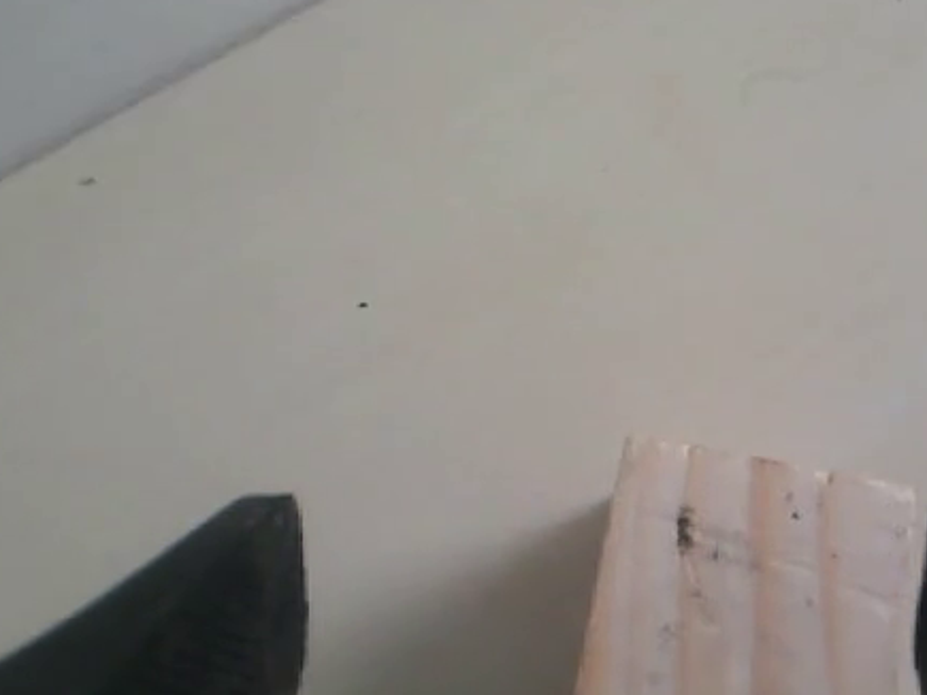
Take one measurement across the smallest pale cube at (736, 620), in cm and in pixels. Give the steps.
Physical size ≈ 4.8 cm
Edges: (596, 594), (900, 652)
Size in the image = sqrt((900 - 596)^2 + (652 - 594)^2) = 309 px
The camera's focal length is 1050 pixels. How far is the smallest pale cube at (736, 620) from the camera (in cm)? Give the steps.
Distance = focal length * physical size / size in the image = 1050 * 4.8 / 309 = 16.3 cm
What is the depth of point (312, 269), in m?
0.242
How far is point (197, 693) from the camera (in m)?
0.092
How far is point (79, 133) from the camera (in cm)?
25.6
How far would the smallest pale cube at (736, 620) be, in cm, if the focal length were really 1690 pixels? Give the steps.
Distance = focal length * physical size / size in the image = 1690 * 4.8 / 309 = 26.3 cm
